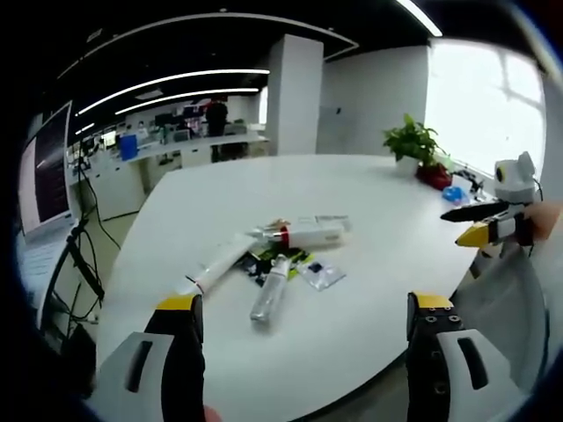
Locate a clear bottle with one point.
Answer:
(271,294)

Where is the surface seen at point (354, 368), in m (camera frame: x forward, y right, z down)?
(0.162, 0.067, 0.184)

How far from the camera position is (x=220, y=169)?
2.920ft

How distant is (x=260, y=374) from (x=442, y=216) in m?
0.378

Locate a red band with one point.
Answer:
(285, 236)

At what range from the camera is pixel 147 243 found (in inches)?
13.20

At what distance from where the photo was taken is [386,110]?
7.224 feet

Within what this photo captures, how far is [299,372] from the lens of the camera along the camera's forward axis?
6.34 inches

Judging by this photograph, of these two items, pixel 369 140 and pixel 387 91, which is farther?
pixel 369 140

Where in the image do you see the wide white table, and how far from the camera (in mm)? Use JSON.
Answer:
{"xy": [370, 201], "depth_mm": 598}

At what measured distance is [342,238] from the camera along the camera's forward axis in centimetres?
40.7

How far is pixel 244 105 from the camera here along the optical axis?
17.210ft

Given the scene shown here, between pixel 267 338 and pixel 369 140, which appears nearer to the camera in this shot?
pixel 267 338

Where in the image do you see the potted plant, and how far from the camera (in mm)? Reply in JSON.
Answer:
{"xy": [415, 145], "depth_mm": 802}

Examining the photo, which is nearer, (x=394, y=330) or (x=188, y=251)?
(x=394, y=330)

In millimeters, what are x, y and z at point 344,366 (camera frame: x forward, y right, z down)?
(167, 55, 181)

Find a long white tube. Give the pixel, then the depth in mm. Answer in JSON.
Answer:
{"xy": [220, 262], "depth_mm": 285}

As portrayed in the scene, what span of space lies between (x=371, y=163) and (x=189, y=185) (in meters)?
1.144

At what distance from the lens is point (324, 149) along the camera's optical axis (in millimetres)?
3584

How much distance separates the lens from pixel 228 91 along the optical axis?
184.03 inches

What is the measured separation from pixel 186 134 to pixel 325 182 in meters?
3.637

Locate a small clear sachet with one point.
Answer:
(321, 276)

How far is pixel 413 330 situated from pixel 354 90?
3428 millimetres
